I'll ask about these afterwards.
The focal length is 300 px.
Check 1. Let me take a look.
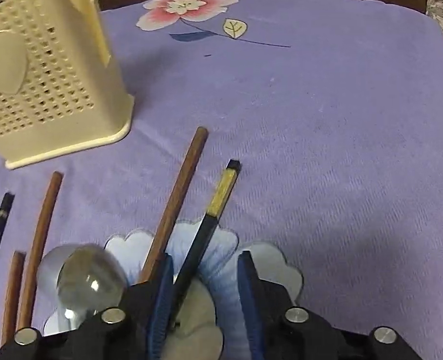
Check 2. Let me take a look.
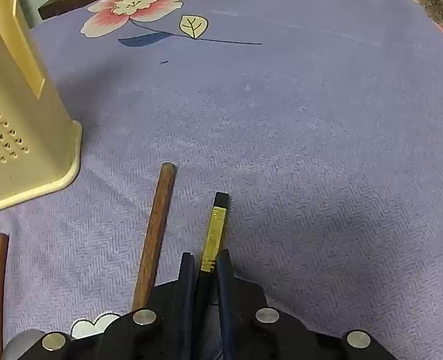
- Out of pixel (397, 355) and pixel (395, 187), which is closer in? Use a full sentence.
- Between pixel (397, 355) and pixel (395, 187), the one closer to the camera is pixel (397, 355).
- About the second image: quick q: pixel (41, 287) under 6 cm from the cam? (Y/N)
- N
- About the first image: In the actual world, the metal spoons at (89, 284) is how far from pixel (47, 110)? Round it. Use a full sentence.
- Measured point to point, the metal spoons at (89, 284) and pixel (47, 110) are 14 cm apart.
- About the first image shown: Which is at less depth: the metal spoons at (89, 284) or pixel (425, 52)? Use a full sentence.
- In the comparison between the metal spoons at (89, 284) and pixel (425, 52), the closer to the camera is the metal spoons at (89, 284).
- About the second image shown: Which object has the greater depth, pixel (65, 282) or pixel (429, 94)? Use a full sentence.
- Looking at pixel (65, 282) and pixel (429, 94), the one further back is pixel (429, 94).
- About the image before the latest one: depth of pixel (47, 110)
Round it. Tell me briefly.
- From the lens, pixel (47, 110) is about 19 cm away.
